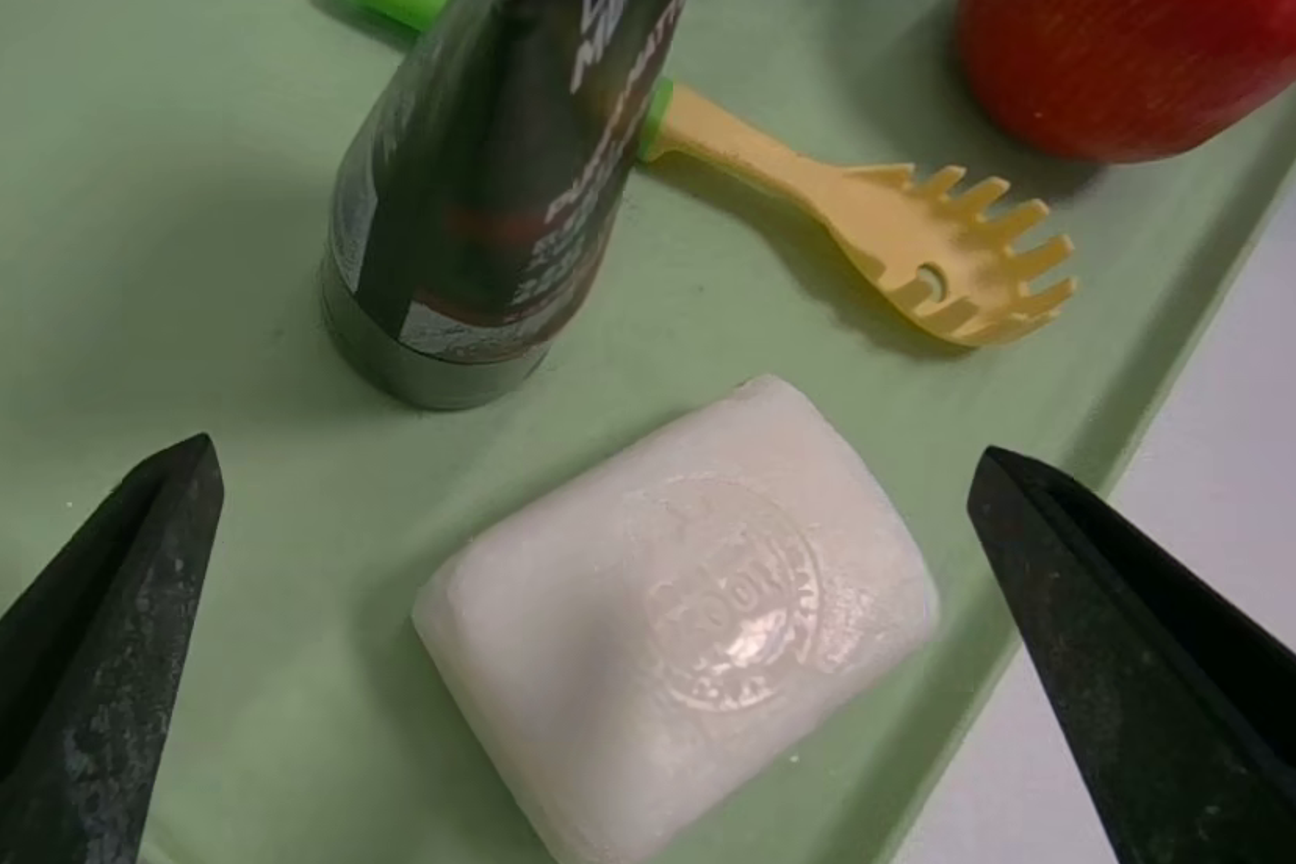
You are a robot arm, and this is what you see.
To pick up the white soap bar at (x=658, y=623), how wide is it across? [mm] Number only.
58
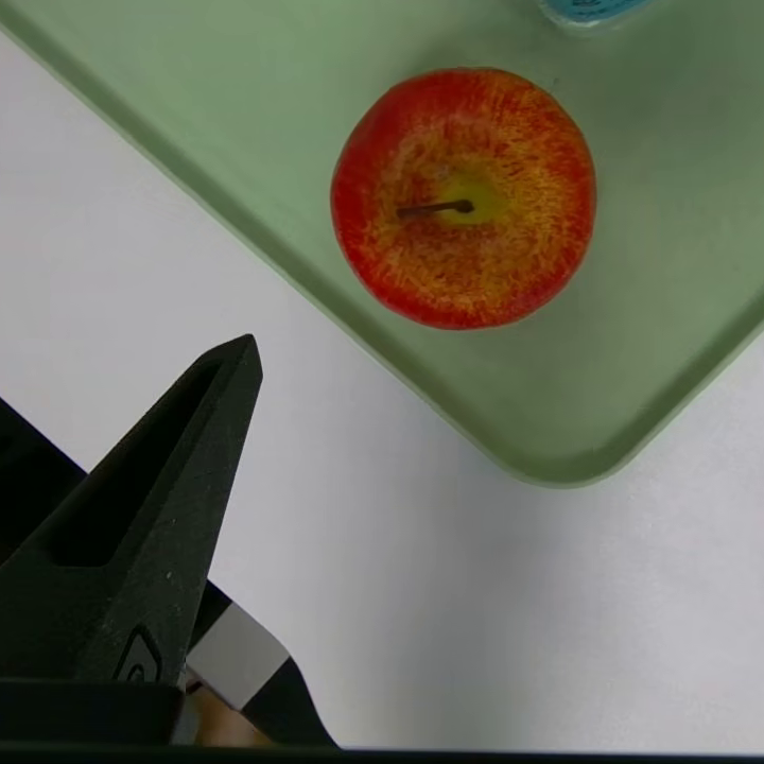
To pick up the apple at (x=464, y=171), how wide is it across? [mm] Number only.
73
